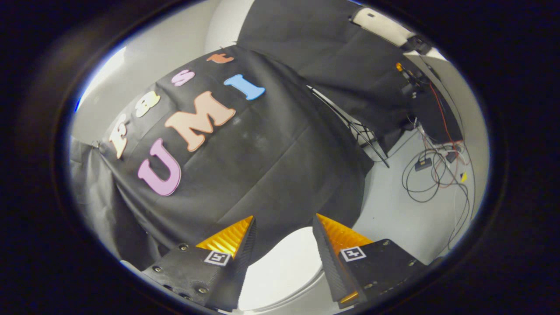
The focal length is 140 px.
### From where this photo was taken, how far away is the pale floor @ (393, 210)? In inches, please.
roughly 23.0 in

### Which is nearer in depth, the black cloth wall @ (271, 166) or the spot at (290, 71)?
the black cloth wall @ (271, 166)

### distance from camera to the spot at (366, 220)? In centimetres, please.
roughly 73.9 cm

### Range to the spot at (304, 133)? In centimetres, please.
roughly 84.7 cm

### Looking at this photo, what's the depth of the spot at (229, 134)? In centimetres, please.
roughly 76.8 cm

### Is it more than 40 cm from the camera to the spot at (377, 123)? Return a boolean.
true

